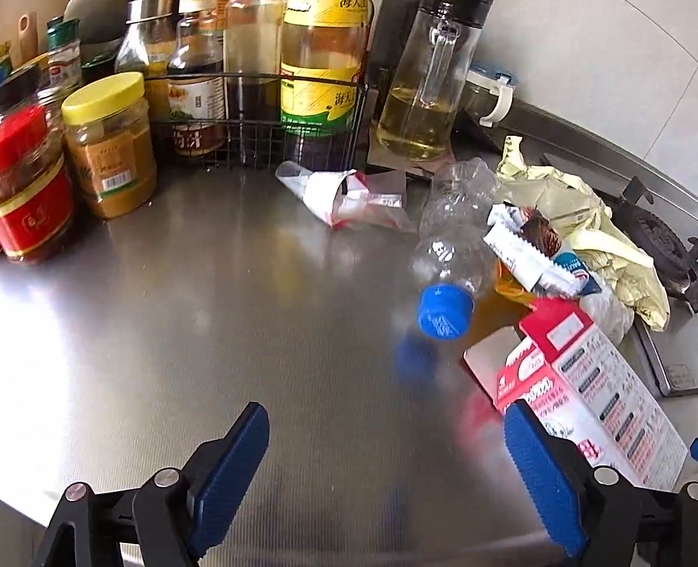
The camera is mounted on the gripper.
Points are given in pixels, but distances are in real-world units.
What is the distance between point (207,317) and point (192,510), measured point to point? Reply in plain English. About 15.3cm apart.
As seen in the photo, which lies farther from the camera: point (261,80) or point (207,317)? Reply in plain English. The farther one is point (261,80).
What's farther from the viewpoint: point (192,510) or point (622,143)? Reply in plain English. Looks like point (622,143).
Estimate the camera's range to point (623,327). Reply in plain English. Depth: 21.2cm.
Camera-to-point (621,108) range? Reply in plain English. Estimated at 45.1cm.
Point (275,406) — depth? Reply in plain English. Estimated at 17.5cm.
What is the distance between point (623,327) and point (622,143), measured point to point? Reply in plain English. approx 54.3cm
